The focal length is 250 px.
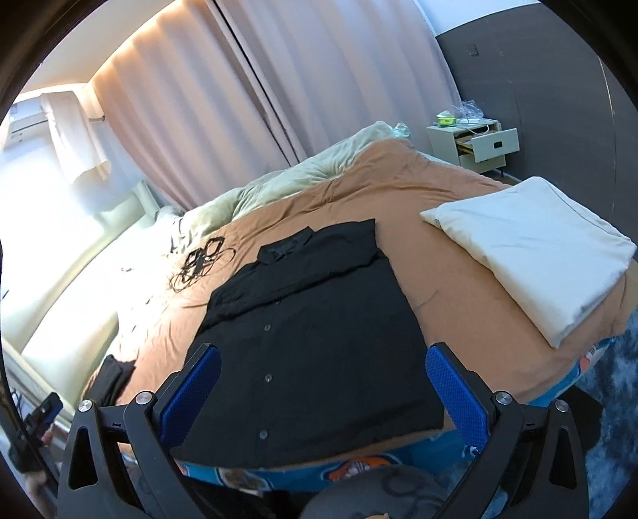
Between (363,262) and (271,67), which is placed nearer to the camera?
(363,262)

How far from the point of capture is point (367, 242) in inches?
21.32

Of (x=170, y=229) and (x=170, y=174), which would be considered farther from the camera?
(x=170, y=174)

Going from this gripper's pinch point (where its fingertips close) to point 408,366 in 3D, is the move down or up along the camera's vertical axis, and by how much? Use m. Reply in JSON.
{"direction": "down", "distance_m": 0.084}

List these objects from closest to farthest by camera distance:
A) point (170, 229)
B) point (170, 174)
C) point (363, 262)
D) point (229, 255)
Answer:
point (363, 262) → point (229, 255) → point (170, 229) → point (170, 174)

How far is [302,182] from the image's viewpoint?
1128 millimetres

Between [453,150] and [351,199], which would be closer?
[351,199]

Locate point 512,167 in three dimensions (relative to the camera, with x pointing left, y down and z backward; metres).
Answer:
(-1.332, -0.748, -1.215)

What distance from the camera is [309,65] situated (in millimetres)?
1201

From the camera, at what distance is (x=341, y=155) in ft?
3.545

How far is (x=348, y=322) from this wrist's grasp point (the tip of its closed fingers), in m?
0.268

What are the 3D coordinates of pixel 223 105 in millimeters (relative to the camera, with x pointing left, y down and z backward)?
(685, -1164, -1314)

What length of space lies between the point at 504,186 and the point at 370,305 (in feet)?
1.720

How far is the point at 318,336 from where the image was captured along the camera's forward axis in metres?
0.396

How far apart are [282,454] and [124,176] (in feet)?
7.644

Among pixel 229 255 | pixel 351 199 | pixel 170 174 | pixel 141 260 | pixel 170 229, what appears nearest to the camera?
pixel 351 199

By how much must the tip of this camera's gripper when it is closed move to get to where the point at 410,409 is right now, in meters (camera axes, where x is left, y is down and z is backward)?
(-0.101, 0.122, -0.113)

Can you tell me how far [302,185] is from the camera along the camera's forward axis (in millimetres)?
1123

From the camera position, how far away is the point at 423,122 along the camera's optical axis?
1.426m

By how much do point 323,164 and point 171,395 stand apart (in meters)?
1.199

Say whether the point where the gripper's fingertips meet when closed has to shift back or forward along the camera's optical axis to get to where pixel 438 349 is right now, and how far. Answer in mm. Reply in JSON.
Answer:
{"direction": "back", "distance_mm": 30}

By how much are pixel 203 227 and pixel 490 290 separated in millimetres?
1335

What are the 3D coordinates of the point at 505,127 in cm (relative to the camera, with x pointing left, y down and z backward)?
(-120.1, -95.4, -105.0)

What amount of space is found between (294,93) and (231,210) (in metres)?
0.917

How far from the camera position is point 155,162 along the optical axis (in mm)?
1472

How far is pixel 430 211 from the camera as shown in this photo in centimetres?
51.0

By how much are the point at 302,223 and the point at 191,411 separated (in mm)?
830
